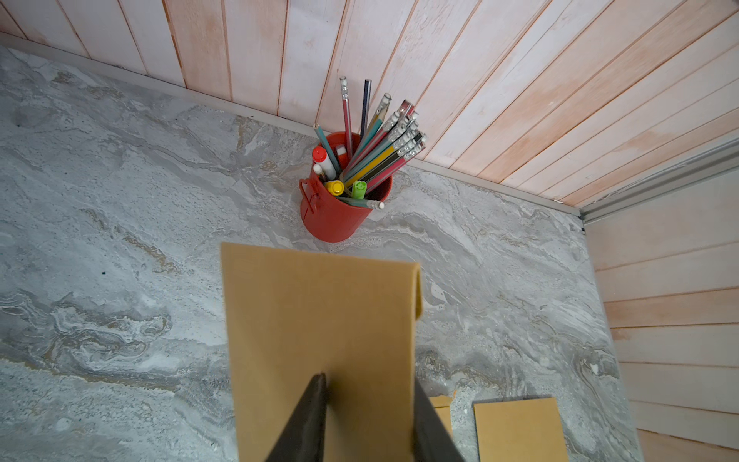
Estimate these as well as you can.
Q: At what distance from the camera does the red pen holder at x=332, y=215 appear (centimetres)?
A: 30.4 centimetres
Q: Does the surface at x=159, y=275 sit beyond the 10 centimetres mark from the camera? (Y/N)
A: Y
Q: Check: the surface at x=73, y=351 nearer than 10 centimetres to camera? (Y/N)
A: N
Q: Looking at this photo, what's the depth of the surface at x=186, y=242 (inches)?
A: 12.4 inches
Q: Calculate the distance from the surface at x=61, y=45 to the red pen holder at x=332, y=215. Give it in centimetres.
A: 42.4 centimetres
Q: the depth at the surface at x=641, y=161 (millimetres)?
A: 509 millimetres
